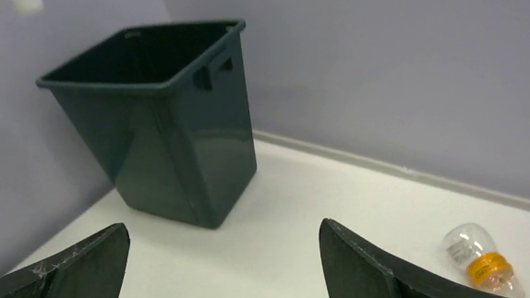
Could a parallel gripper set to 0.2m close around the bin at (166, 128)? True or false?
False.
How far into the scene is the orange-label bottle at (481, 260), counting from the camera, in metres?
Approx. 0.515m.
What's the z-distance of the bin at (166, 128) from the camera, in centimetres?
Approx. 57.2cm.
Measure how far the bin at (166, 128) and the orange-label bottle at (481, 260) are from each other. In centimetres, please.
Approx. 50.2cm.
